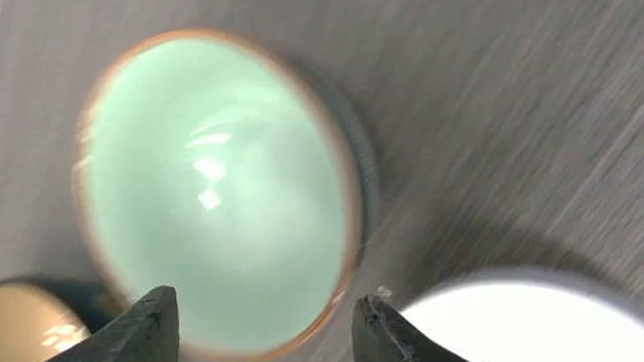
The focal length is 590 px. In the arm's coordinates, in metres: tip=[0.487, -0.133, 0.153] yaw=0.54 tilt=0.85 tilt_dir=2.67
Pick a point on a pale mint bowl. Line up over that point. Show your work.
Pale mint bowl: at (220, 197)
Spot straight below the gripper: (419, 231)
Gap right in the image ≈ -0.072 m
Gap up in the image ≈ 0.015 m
Image right, in the arm's axes = (cos(yaw), sin(yaw)) = (cos(0.54), sin(0.54)) = (0.858, 0.514)
Image up, in the arm's axes = (-sin(yaw), cos(yaw)) = (-0.514, 0.858)
Move = gap right * image right + gap up * image up = -0.072 * (0.858, 0.514) + 0.015 * (-0.514, 0.858) = (-0.069, -0.024) m
New position = tip + move = (0.487, -0.133) + (-0.069, -0.024) = (0.418, -0.157) m
Distance to move = sqrt((-0.069)^2 + (-0.024)^2) = 0.073 m
Lined up before moving (within 0.02 m)? 0.073 >= 0.02, so no
